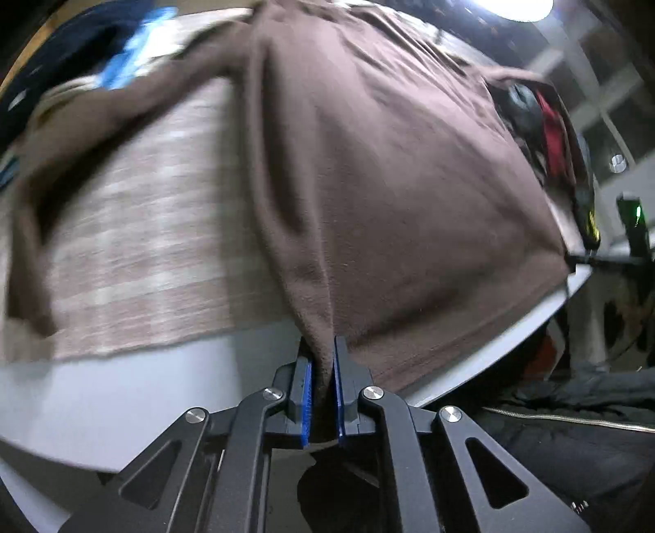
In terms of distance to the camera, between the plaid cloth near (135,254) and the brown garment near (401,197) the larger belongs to the brown garment.
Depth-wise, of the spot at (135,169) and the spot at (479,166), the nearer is the spot at (135,169).
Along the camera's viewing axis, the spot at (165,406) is 12 cm out.
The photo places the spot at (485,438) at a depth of 6 cm.
